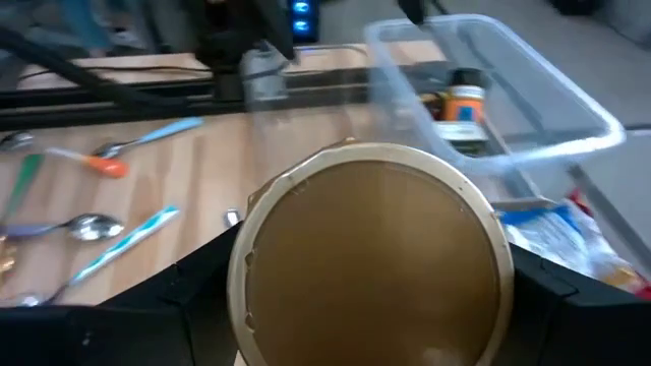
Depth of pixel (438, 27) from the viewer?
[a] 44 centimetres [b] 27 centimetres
[a] 44 centimetres
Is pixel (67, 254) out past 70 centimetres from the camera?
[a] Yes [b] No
[b] No
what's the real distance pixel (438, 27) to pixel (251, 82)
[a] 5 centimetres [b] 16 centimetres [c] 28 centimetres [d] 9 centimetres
[c] 28 centimetres
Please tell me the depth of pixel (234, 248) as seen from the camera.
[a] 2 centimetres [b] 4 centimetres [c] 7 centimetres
[c] 7 centimetres
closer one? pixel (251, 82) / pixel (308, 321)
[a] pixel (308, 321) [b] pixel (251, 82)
[a] pixel (308, 321)
